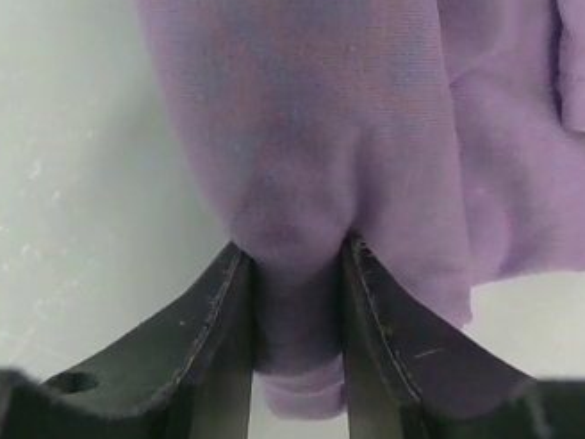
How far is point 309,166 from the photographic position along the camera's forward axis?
5.19 inches

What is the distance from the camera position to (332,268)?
0.14 metres

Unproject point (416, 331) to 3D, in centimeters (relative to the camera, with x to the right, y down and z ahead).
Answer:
(1.7, 1.5, 9.5)

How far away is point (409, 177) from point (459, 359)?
62 mm

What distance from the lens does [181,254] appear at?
161 mm

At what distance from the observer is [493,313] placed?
0.18 metres

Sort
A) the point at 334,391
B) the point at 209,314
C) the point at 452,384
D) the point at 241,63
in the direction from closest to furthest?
the point at 452,384 < the point at 209,314 < the point at 241,63 < the point at 334,391

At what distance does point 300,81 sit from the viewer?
0.422ft

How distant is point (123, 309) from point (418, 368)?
0.10 meters

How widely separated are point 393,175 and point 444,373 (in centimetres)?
6.5

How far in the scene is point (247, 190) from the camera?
0.436 feet

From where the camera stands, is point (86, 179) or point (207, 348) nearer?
point (207, 348)

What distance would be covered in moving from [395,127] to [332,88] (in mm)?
15

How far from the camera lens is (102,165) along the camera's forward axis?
15.6 centimetres

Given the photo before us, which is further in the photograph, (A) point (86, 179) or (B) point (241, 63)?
(A) point (86, 179)

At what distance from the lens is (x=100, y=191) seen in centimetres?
15.7

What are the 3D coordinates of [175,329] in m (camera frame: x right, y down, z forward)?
(-0.016, 0.015, 0.096)

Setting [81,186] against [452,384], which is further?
[81,186]

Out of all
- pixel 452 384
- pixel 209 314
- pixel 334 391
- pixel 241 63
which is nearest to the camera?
pixel 452 384

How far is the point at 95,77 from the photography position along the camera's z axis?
0.15 metres

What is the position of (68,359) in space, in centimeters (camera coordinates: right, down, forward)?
(-5.1, 3.2, 16.3)

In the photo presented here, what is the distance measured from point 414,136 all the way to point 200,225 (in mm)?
53
